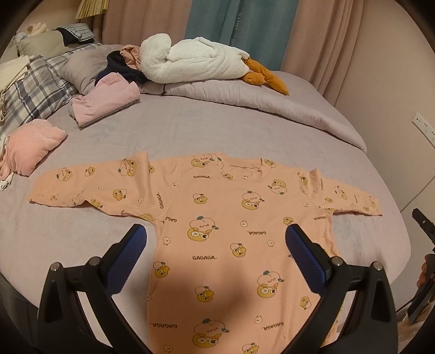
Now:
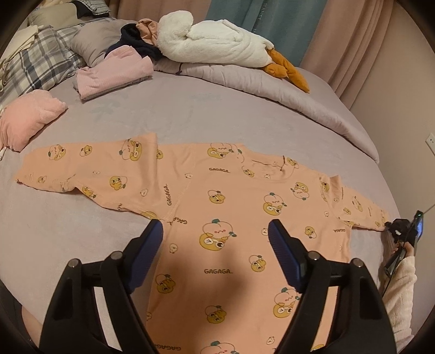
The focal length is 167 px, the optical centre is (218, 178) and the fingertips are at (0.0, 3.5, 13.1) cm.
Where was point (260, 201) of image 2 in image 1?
[239, 199]
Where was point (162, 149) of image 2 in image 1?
[153, 165]
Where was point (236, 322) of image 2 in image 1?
[223, 301]
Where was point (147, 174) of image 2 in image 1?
[142, 186]
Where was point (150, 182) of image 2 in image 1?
[145, 191]
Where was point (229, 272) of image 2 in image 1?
[214, 258]
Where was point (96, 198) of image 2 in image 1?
[103, 207]
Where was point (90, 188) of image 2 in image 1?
[97, 200]
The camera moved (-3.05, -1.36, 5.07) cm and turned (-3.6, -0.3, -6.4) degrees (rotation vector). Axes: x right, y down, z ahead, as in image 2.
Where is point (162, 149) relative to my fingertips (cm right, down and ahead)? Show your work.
In image 1: (153, 165)
Lens distortion: small
Without the rotation = (153, 165) rotated by (3.6, 0.3, 6.4) degrees = (156, 147)
Shift in x = 156 − 162 = -6 px, too small to triangulate
Depth ≈ 27.5 cm
Right of the camera ≈ -9.7 cm
Down from the camera ≈ -5.0 cm
Offset = (right, down, depth) − fingertips = (-9.7, -5.0, 27.5) − (0.0, 3.5, 13.1) = (-9.7, -8.5, 14.4) cm
Between the fingers? no
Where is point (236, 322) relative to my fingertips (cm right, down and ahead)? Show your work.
In image 1: (223, 301)
Lens distortion: too large to triangulate
Depth ≈ 14.0 cm
Right of the camera ≈ 2.1 cm
Down from the camera ≈ 16.6 cm
Offset = (right, down, depth) − fingertips = (2.1, 16.6, 14.0) − (0.0, 3.5, 13.1) = (2.1, 13.1, 0.9) cm
Between the fingers? no
